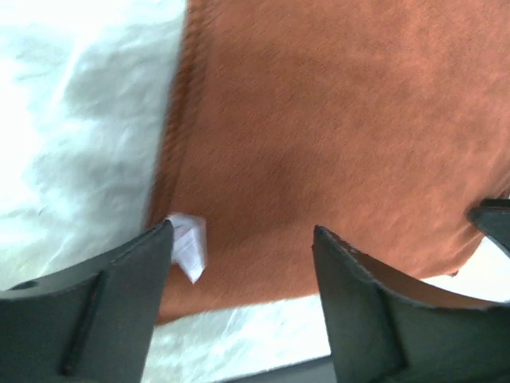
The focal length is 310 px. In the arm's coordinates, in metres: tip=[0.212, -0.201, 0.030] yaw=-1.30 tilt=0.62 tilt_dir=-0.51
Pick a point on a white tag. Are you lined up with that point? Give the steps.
White tag: at (187, 243)
Where the gripper would land if it went straight down: (225, 211)
Offset right in the picture ≈ -0.022 m
Offset up in the picture ≈ -0.015 m
Picture right, in the arm's axes = (cos(yaw), sin(yaw)) = (cos(-1.30), sin(-1.30)) = (0.267, -0.964)
Picture up, in the arm's axes = (-sin(yaw), cos(yaw)) = (0.964, 0.267)
Move = offset right × picture right + offset up × picture up = -0.022 × (0.267, -0.964) + (-0.015) × (0.964, 0.267) = (-0.020, 0.017) m
New position = tip + move = (0.212, -0.201) + (-0.020, 0.017) = (0.192, -0.184) m
Distance to move = √((-0.020)² + 0.017²) = 0.026 m
Lined up (within 0.02 m)? 0.026 ≥ 0.02, so no
